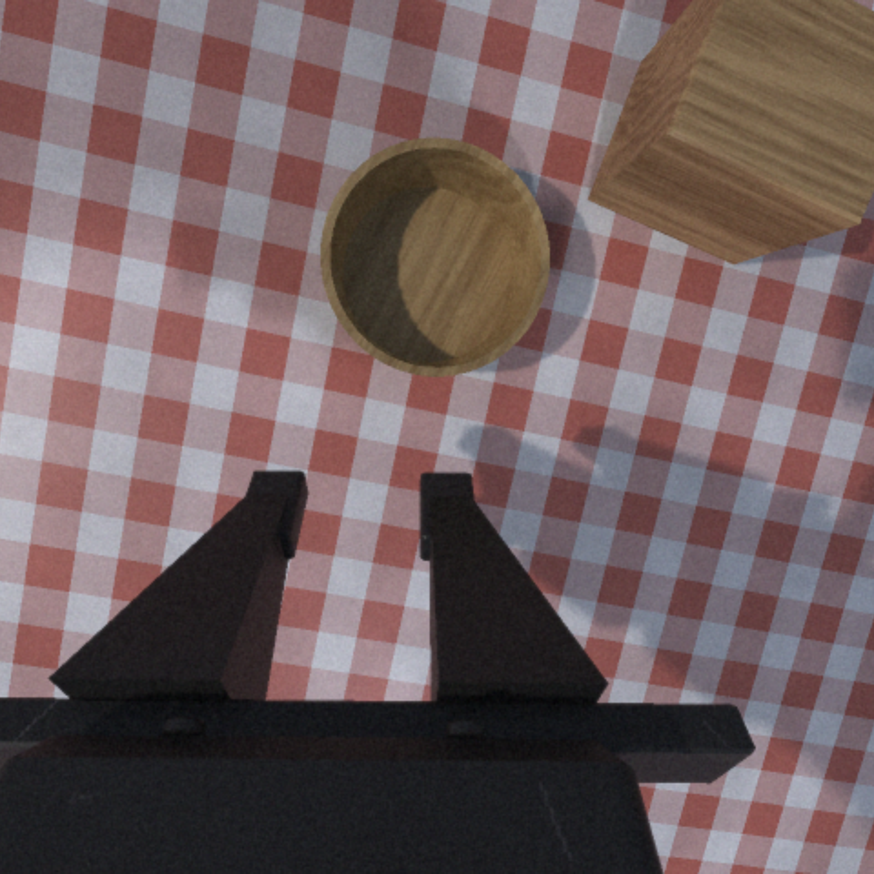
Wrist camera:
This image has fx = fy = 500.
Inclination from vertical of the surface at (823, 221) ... 0°
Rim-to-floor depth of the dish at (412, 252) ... 2.1 centimeters
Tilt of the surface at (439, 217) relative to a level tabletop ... 0°
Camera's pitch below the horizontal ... 80°
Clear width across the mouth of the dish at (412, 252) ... 5.8 centimeters
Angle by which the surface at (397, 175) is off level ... 83°
